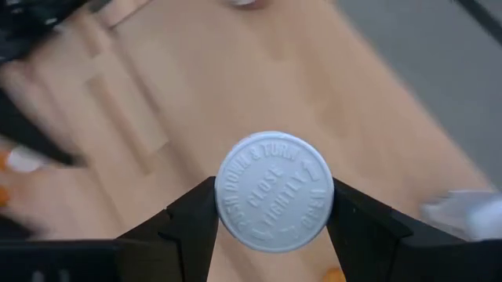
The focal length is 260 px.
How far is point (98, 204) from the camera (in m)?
0.407
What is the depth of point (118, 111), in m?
0.424
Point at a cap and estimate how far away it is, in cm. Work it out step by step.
Pixel: (274, 190)
Edges: (251, 248), (296, 137)
Size in pixels = sqrt((296 - 251)^2 + (248 - 137)^2) = 120 px
True size ≈ 4.3 cm
Depth = focal length * true size / size in pixels = 260 * 4.3 / 120 = 9.3 cm
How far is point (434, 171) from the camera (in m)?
0.215
